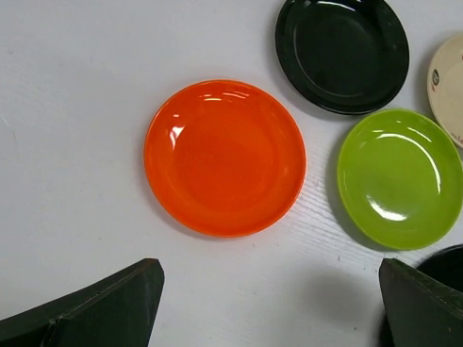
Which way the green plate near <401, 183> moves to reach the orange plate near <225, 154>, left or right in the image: left.
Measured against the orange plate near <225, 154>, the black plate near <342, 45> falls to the right in the image.
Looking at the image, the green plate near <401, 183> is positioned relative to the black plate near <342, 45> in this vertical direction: down.
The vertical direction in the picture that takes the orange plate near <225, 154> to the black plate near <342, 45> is up.
